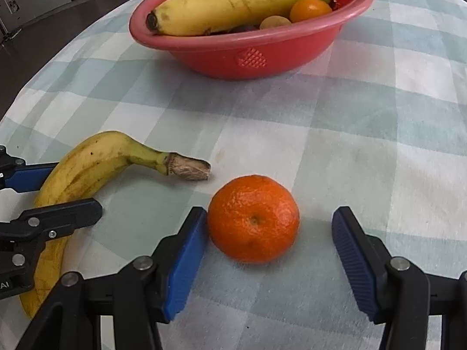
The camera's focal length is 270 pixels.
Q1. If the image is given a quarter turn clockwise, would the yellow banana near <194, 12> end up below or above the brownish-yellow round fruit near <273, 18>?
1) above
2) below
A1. 1)

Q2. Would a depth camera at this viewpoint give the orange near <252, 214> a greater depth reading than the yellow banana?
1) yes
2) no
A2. 2)

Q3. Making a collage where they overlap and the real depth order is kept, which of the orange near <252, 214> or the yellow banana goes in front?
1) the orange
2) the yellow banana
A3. 1)

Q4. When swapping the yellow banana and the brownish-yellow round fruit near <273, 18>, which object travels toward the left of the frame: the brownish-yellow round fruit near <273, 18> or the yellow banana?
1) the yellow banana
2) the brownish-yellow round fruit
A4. 2)

